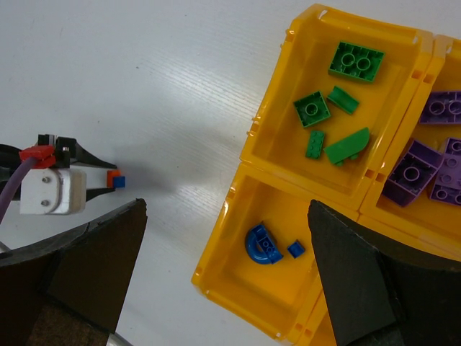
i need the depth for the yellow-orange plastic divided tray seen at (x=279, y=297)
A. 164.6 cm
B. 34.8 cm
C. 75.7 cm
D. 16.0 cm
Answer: B
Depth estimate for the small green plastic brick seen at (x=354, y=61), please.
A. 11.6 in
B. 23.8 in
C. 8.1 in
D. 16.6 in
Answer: A
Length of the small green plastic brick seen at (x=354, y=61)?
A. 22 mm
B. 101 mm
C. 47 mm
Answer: C
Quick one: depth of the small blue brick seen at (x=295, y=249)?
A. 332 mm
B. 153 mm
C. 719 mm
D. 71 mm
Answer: A
